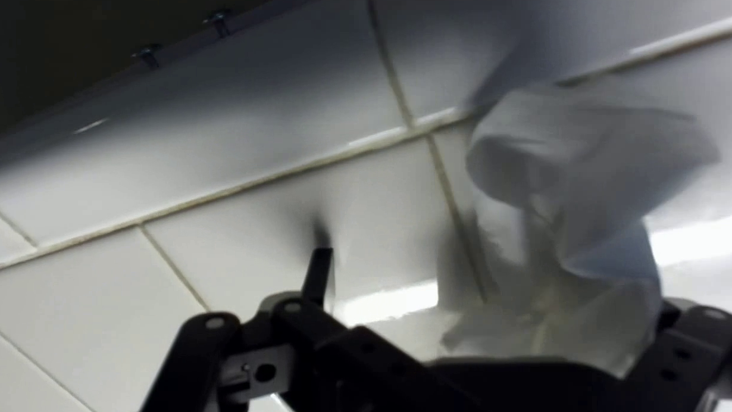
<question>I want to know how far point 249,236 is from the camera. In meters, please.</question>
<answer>Roughly 0.160 m</answer>
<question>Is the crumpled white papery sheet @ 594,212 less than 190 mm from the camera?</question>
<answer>Yes</answer>
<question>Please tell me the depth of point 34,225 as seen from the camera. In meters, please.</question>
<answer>Roughly 0.167 m</answer>
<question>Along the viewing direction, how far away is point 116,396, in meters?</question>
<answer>Roughly 0.231 m</answer>
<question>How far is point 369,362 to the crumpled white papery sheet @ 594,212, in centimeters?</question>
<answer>Roughly 8.4 cm</answer>
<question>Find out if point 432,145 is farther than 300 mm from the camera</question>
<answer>No</answer>
